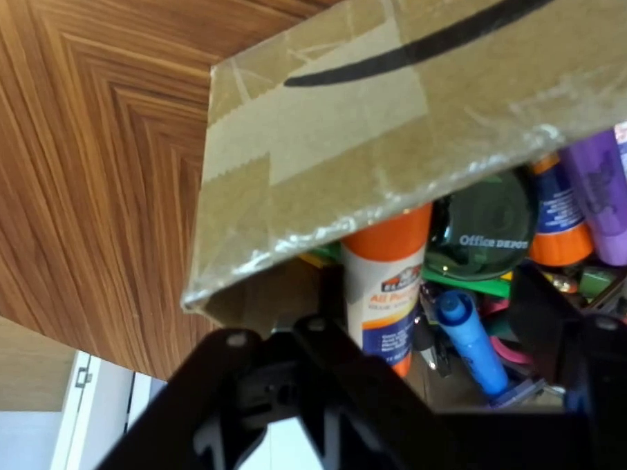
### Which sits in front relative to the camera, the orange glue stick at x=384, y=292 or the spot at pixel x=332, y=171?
The spot at pixel x=332, y=171.

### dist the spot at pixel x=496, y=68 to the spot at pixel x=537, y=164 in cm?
7.5 cm.

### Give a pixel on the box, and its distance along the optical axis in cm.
x=361, y=133, 13.3 cm

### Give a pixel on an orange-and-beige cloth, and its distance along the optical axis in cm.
Not visible.

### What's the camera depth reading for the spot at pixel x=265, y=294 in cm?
16.6 cm.

